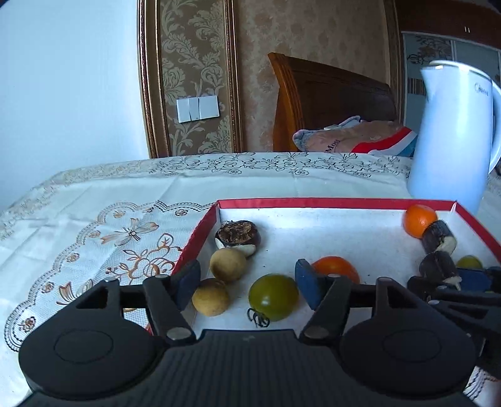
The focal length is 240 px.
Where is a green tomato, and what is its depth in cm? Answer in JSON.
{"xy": [273, 296], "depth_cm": 13.9}
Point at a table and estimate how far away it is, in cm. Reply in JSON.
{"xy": [93, 200], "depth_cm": 35.9}
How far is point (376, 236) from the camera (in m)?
0.229
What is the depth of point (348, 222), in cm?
24.5
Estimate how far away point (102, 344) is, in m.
0.047
